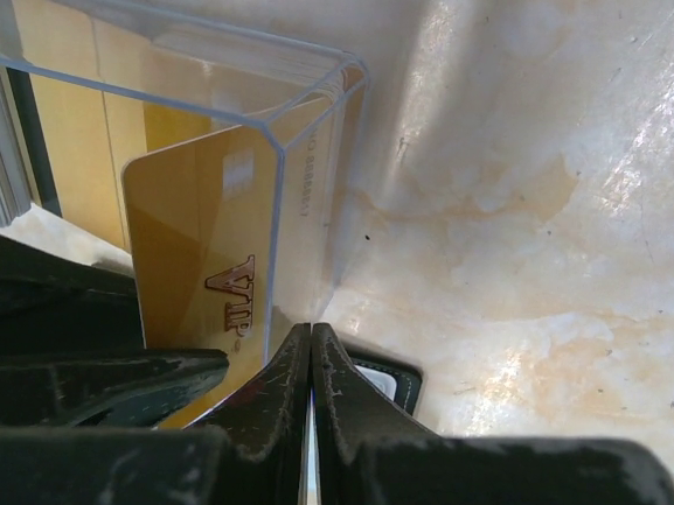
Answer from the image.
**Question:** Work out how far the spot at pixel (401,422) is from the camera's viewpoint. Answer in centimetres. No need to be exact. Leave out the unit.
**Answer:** 8

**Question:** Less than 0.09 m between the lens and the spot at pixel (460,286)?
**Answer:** No.

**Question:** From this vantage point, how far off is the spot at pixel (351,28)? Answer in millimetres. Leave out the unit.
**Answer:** 141

